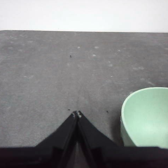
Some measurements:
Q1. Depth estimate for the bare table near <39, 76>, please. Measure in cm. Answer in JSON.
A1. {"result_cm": 40.3}

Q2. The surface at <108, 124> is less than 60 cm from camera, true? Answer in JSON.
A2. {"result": true}

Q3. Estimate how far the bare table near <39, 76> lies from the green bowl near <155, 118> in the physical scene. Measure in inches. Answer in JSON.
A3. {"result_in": 11.0}

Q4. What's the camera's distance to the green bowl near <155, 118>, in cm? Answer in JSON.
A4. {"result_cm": 26.0}

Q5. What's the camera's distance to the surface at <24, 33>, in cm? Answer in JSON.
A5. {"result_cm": 70.2}

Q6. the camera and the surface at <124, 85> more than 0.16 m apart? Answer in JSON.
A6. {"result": true}

